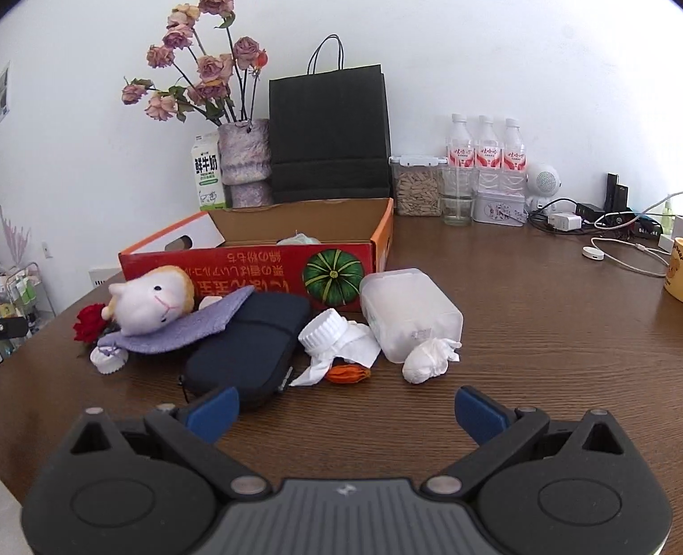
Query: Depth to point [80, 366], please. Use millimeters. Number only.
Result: 269
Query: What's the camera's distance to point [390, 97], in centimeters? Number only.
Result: 68.6
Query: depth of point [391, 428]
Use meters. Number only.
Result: 0.190
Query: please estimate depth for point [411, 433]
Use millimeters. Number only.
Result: 185
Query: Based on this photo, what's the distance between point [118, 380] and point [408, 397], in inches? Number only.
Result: 10.2
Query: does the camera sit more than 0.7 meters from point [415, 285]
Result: No
